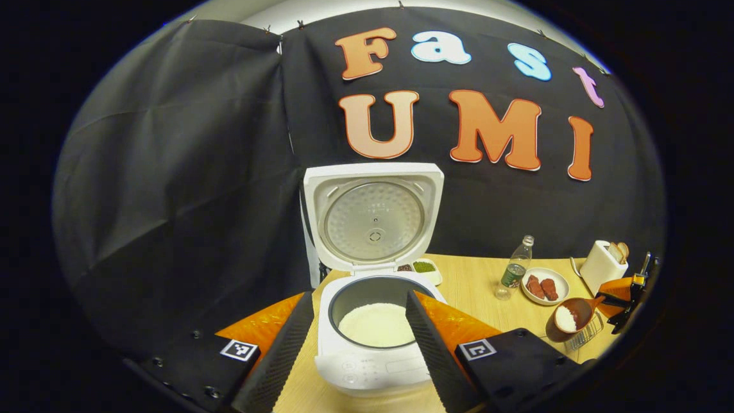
Depth to the point at <210, 190>, please. Answer in millimetres.
It's about 531 millimetres away.

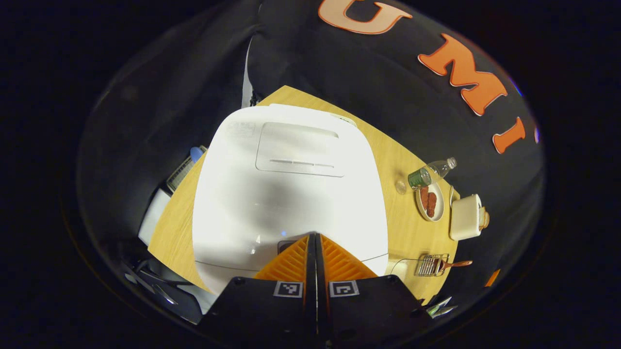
Depth to the point at <182, 170>, please. Answer in millimetres.
It's about 863 millimetres away.

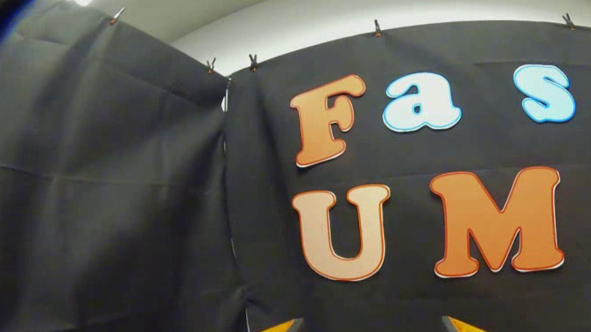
Depth to the point at <565, 56>, please. Answer in millimetres.
It's about 559 millimetres away.

